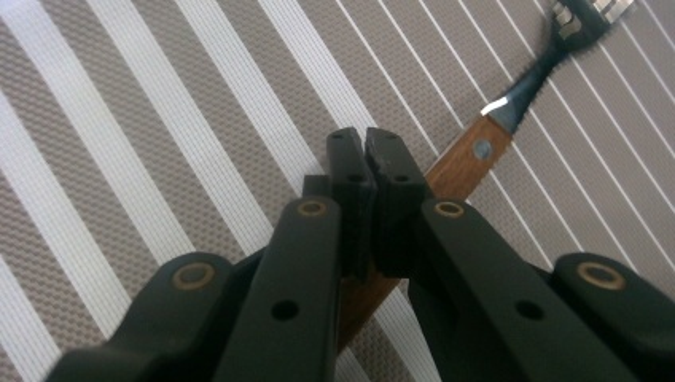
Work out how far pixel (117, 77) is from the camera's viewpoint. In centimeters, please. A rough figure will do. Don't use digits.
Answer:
ten centimetres
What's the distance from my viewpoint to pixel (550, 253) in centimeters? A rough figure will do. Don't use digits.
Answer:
twelve centimetres
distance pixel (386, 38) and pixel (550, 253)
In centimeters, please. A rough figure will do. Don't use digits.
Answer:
nine centimetres
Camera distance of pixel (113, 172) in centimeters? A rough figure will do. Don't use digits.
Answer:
ten centimetres
